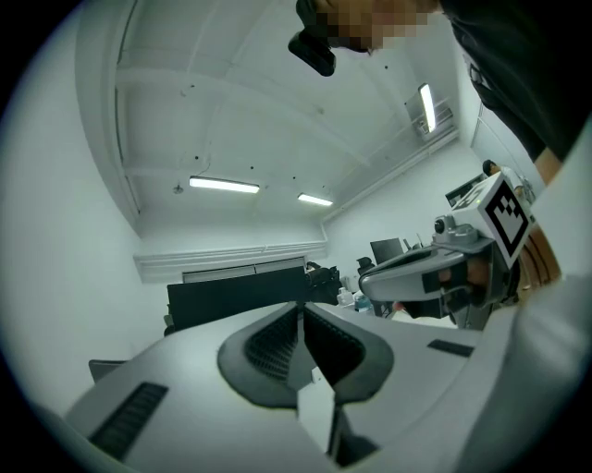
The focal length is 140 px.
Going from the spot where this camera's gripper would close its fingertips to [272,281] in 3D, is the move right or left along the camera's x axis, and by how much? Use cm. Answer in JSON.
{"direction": "left", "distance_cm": 11.8}

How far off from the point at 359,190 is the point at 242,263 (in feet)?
12.965

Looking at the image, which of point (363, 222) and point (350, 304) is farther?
point (363, 222)

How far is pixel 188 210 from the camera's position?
108.43 inches

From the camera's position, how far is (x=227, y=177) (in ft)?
8.487

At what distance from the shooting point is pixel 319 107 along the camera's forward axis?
1.799m

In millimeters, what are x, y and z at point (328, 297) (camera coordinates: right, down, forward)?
(369, 741, 1515)

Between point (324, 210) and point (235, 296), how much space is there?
186.17 inches

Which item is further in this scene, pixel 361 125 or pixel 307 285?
pixel 361 125

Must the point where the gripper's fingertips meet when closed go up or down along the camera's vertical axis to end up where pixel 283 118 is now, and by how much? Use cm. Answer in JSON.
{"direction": "up", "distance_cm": 198.0}

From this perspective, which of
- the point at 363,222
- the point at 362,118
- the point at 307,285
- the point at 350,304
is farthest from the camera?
the point at 363,222

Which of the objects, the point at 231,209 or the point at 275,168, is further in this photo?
the point at 231,209

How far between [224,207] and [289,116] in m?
2.576

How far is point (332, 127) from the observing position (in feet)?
7.199

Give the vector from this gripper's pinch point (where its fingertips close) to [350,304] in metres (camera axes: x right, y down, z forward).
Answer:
(0.228, 0.259, 0.449)

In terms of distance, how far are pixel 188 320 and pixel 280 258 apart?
3.831m

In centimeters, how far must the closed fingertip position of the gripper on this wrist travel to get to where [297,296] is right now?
58.8

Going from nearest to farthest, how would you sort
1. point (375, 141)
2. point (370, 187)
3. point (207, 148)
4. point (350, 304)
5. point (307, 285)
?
1. point (350, 304)
2. point (307, 285)
3. point (207, 148)
4. point (375, 141)
5. point (370, 187)

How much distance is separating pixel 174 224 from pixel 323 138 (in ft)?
11.773

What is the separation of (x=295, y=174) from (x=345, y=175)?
1538mm

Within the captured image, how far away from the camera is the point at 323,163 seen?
3.047m

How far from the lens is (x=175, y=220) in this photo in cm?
251.1

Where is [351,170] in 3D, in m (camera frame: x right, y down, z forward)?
(1.524, -1.802, 3.509)

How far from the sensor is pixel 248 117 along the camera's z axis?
5.597ft

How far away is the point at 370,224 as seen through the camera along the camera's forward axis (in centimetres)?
371.3

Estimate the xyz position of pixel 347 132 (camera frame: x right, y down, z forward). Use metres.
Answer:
(1.029, -2.110, 2.372)

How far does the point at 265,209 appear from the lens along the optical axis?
390.1 cm
